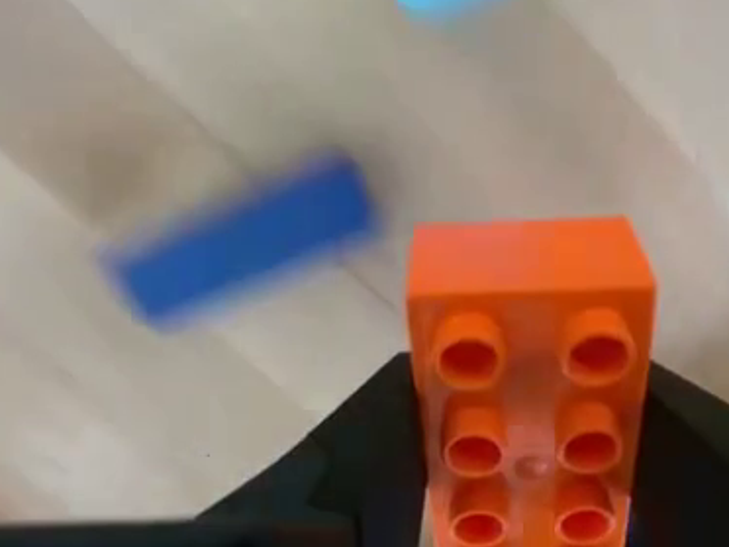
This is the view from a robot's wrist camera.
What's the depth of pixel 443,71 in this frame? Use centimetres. roughly 16.3 centimetres
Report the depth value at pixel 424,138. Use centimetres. roughly 16.8 centimetres
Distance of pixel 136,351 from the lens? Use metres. roughly 0.196 metres
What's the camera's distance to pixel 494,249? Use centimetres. roughly 8.7 centimetres
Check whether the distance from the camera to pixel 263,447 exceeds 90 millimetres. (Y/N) Y
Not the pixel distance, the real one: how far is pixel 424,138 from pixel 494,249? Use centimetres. roughly 8.8 centimetres
